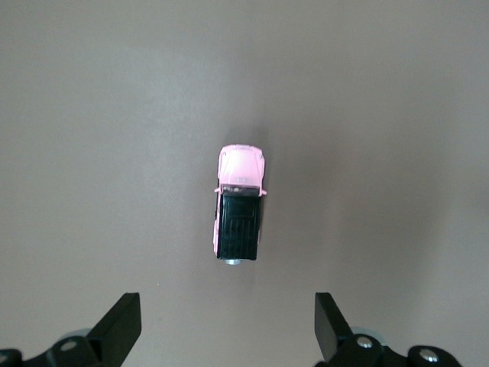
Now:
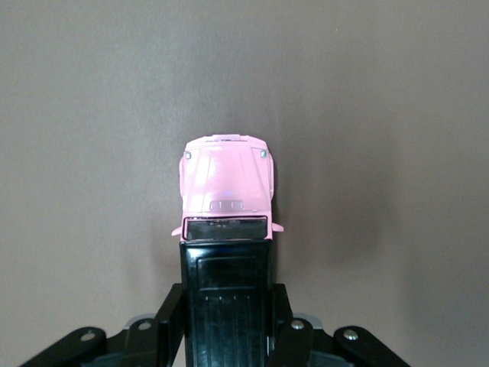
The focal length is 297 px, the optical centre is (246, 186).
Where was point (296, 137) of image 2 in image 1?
[285, 151]
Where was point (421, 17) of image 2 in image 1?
[357, 105]
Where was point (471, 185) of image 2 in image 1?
[366, 193]
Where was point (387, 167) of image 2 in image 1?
[327, 176]
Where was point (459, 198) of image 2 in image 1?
[359, 198]
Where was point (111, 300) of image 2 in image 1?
[174, 217]
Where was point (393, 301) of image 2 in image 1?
[317, 244]
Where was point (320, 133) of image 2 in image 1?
[297, 152]
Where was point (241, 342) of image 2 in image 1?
[243, 240]
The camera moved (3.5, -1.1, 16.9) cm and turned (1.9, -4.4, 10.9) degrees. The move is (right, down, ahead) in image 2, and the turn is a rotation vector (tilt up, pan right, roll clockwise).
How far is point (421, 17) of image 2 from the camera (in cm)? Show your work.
Match in image 1: (357, 105)
Lens distortion: small
Without the rotation = (357, 105) rotated by (-1.9, 4.4, -10.9) degrees = (365, 91)
Disparity in y = 91 - 17 = 74 px
Pixels from centre = 91 - 186 = -95 px
Depth = (focal length × move down - pixels from centre × move ahead) / disparity = (297 × (-1.1) - (-95) × 16.9) / 74 = (-326.7 - (-1605.5)) / 74 = 1278.8 / 74 = 17.3 cm
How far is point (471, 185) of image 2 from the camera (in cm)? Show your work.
Match in image 1: (366, 193)
Lens distortion: small
Without the rotation = (366, 193) rotated by (-1.9, 4.4, -10.9) degrees = (393, 177)
Disparity in x = 393 - 471 = -78 px
Pixels from centre = 393 - 246 = 147 px
Depth = (focal length × move right - pixels from centre × move ahead) / disparity = (297 × 3.5 - 147 × 16.9) / (-78) = (1039.5 - 2484.3) / (-78) = -1444.8 / (-78) = 18.5 cm
